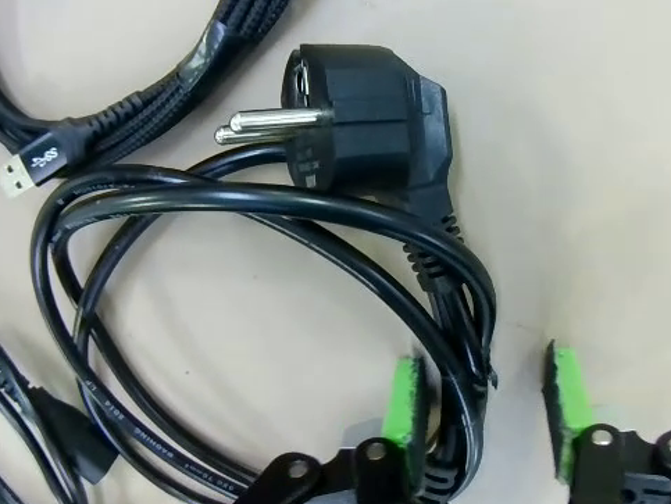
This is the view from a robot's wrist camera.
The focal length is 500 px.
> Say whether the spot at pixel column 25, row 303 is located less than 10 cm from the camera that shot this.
No
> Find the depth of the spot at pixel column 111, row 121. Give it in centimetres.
About 14.3 cm
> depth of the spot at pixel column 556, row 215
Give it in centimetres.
About 13.7 cm
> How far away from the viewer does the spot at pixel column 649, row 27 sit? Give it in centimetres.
About 11.5 cm
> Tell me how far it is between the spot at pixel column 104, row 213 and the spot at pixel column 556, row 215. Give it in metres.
About 0.131 m
